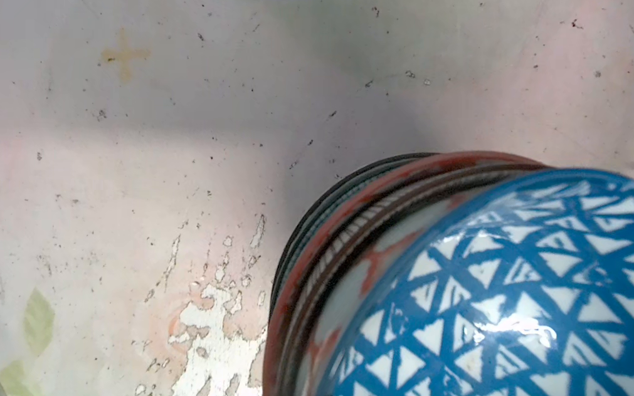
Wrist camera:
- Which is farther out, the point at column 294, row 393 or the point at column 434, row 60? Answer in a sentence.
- As for the point at column 294, row 393 and the point at column 434, row 60, the farther away is the point at column 434, row 60.
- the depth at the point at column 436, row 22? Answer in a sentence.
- The depth at the point at column 436, row 22 is 0.211 m.
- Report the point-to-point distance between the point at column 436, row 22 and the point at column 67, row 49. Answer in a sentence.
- Going straight from the point at column 436, row 22 to the point at column 67, row 49 covers 0.187 m.
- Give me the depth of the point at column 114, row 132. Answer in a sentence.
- Relative to the camera, the point at column 114, row 132 sits at a depth of 0.209 m.
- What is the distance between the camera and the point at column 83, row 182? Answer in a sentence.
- Along the camera's viewing axis, the point at column 83, row 182 is 0.211 m out.
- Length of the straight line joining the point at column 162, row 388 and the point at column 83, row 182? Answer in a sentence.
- Going straight from the point at column 162, row 388 to the point at column 83, row 182 covers 0.107 m.
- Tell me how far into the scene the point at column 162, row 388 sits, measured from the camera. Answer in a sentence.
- The point at column 162, row 388 is at a depth of 0.222 m.
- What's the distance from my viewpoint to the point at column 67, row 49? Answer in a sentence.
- The image puts the point at column 67, row 49 at a depth of 0.204 m.
